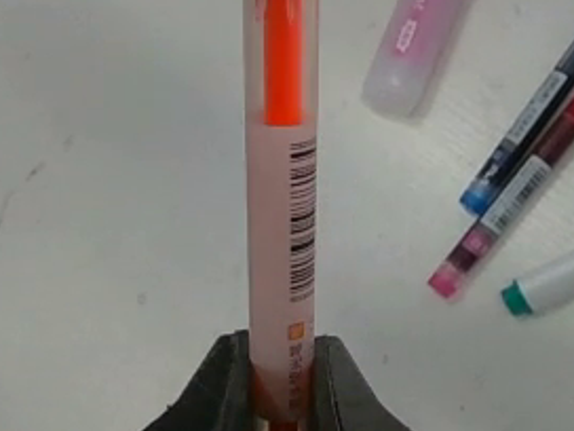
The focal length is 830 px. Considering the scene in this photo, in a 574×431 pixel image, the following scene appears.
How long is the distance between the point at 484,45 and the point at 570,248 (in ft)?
0.282

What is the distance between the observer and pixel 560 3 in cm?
30.9

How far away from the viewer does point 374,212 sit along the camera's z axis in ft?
1.043

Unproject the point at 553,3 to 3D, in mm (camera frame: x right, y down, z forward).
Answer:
(100, -79, 310)

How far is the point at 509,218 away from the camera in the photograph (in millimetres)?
290

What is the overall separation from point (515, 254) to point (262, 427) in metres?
0.186

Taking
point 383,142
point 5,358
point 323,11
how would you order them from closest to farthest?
point 383,142
point 323,11
point 5,358

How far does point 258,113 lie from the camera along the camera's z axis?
10.8cm

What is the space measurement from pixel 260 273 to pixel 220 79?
0.259 m

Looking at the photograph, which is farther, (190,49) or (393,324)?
(190,49)

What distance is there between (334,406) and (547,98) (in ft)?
0.702

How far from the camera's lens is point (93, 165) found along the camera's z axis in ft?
1.266

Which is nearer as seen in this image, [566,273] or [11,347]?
[566,273]

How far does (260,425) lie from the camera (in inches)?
4.95

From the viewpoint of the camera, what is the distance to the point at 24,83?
1.380ft

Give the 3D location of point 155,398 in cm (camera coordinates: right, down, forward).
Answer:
(-5.4, 7.4, 33.8)

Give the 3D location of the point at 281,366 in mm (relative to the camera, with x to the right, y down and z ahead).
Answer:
(-1, 22, 123)

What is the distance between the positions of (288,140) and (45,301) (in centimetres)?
29.4

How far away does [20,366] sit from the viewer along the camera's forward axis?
1.224 feet

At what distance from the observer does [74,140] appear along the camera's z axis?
0.395m

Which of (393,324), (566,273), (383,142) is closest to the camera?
(566,273)

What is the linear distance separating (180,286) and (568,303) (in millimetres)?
155

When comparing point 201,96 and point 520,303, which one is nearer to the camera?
point 520,303
